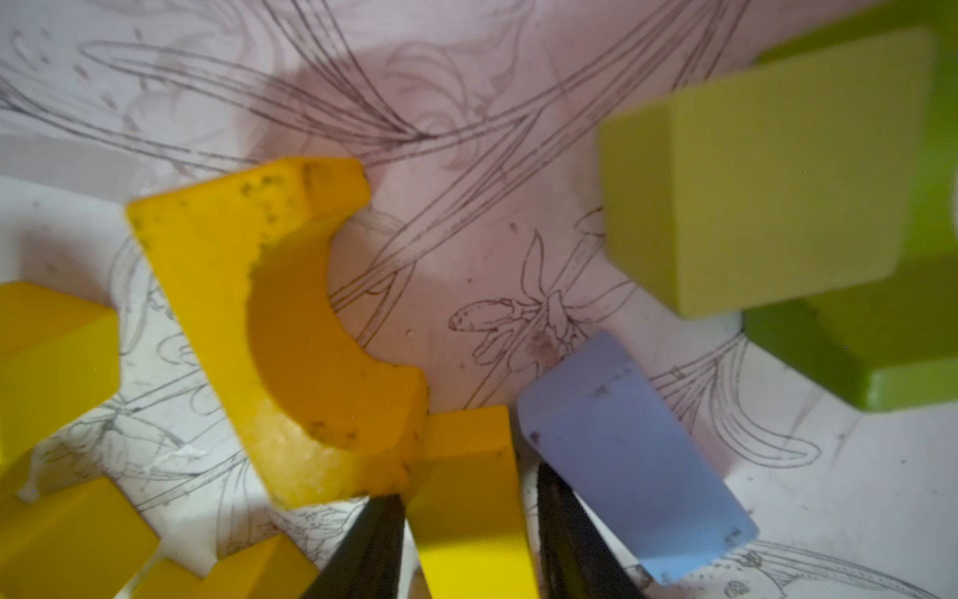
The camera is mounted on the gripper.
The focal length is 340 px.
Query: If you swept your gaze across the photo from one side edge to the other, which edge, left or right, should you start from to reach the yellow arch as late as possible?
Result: right
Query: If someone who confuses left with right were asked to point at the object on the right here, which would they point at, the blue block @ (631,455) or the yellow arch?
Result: the yellow arch
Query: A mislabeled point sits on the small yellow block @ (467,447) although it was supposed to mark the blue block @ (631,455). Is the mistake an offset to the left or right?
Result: left
